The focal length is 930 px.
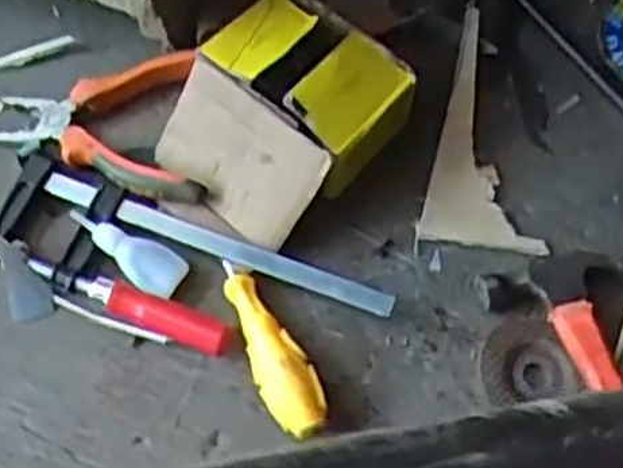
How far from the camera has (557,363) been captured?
1.842 feet

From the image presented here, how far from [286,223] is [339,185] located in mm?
47

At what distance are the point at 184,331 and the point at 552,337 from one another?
220mm

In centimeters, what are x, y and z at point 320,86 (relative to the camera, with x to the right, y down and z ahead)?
(0.5, -9.2, 58.5)

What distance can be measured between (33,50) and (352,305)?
0.913 ft

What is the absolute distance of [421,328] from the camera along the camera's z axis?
0.576 meters

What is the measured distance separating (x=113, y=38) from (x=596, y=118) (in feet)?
1.063

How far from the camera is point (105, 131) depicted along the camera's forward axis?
60.2 centimetres

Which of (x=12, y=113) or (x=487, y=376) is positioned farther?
(x=12, y=113)

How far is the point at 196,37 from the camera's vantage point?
0.613 meters

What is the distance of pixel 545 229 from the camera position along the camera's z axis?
0.598 meters

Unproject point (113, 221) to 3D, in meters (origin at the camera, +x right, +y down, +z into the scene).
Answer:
(-0.123, -0.008, 0.575)

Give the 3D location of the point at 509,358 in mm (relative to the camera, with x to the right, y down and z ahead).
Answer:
(118, 74, 560)

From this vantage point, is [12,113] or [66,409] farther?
[12,113]

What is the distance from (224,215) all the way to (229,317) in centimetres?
6.6

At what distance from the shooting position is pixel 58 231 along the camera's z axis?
1.888ft

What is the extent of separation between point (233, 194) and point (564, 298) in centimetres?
21.0

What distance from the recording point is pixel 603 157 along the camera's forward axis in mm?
616

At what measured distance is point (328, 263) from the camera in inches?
22.82

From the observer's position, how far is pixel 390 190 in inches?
23.61
